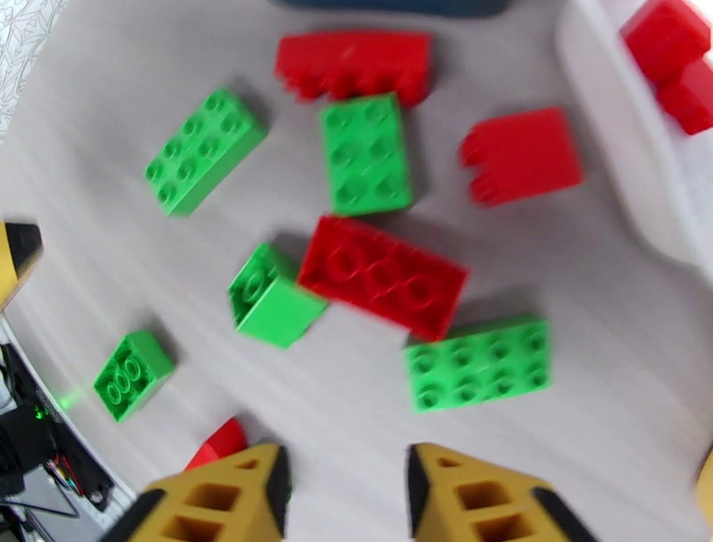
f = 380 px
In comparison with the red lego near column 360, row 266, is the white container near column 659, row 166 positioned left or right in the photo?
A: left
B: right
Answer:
B: right
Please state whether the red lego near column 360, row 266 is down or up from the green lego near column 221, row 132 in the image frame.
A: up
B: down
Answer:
B: down
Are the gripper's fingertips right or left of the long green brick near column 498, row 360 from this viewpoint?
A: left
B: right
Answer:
A: left
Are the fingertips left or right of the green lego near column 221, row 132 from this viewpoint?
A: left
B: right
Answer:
B: right
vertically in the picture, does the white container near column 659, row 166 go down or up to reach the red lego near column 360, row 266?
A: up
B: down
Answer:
B: down
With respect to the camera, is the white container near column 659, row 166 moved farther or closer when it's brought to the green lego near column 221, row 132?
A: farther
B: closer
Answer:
A: farther
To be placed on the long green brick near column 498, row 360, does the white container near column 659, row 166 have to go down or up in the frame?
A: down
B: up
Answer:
A: down
